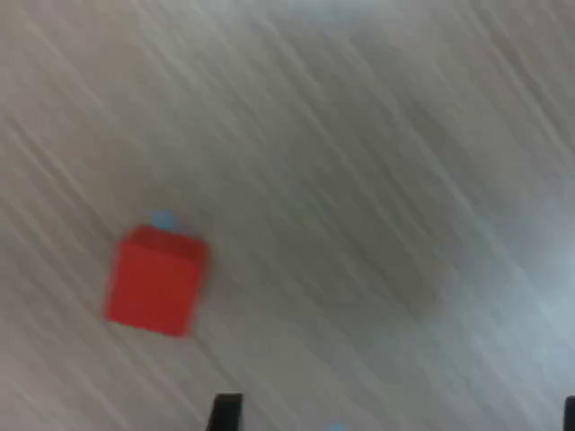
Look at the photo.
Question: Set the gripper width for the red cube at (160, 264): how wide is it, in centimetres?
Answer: About 2.6cm

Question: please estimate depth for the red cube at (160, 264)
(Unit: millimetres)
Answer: About 165mm

